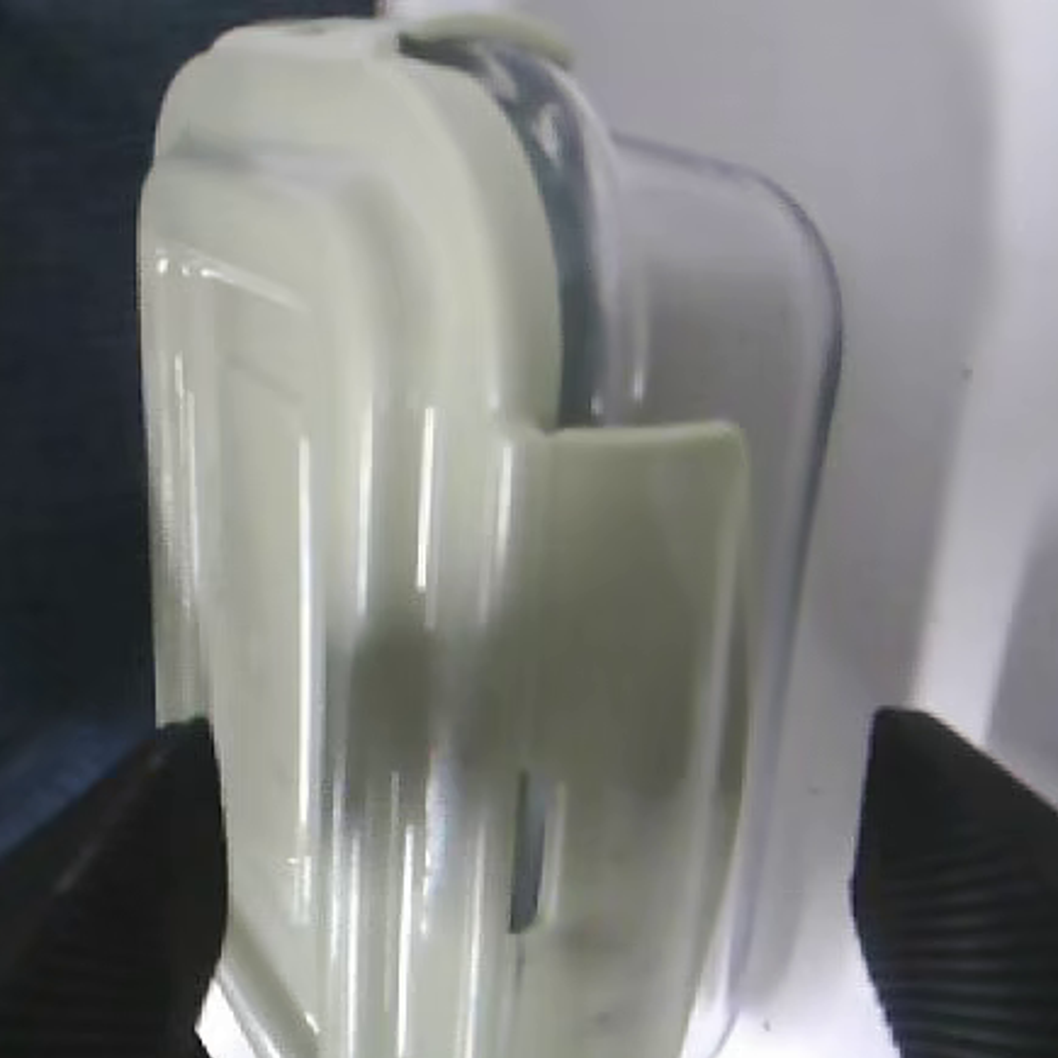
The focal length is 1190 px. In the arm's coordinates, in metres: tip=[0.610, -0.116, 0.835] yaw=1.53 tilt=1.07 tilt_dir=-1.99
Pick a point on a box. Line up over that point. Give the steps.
Box: at (424, 609)
Where the gripper would land: (538, 790)
Offset right in the picture ≈ -0.001 m
Offset up in the picture ≈ 0.020 m
Picture right, in the arm's axes = (cos(yaw), sin(yaw)) = (cos(1.53), sin(1.53)) = (0.041, 0.999)
Picture up, in the arm's axes = (-sin(yaw), cos(yaw)) = (-0.999, 0.041)
Move = offset right × picture right + offset up × picture up = -0.001 × (0.041, 0.999) + 0.020 × (-0.999, 0.041) = (-0.020, 0.000) m
Target = tip + move = (0.610, -0.116) + (-0.020, 0.000) = (0.590, -0.116) m
Length of the move = √((-0.020)² + 0.000²) = 0.02000 m
Lined up already (within 0.02 m)? 0.02000 ≥ 0.02, so no
